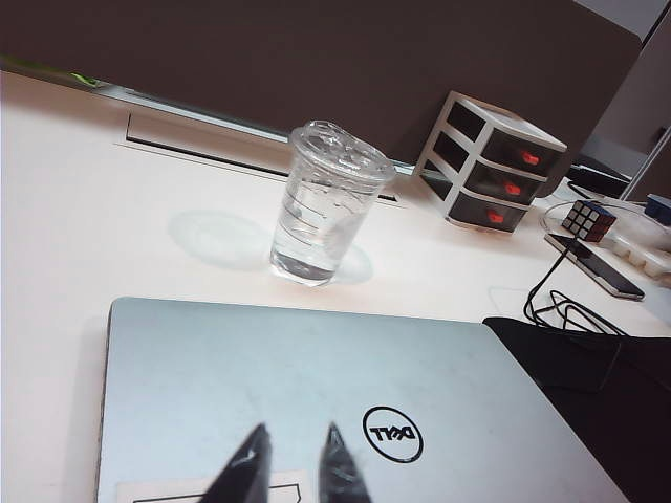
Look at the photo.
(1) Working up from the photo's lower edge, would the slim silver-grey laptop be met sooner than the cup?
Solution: yes
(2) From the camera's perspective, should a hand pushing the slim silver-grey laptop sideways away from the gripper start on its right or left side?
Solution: left
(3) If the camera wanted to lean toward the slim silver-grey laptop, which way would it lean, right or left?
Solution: right
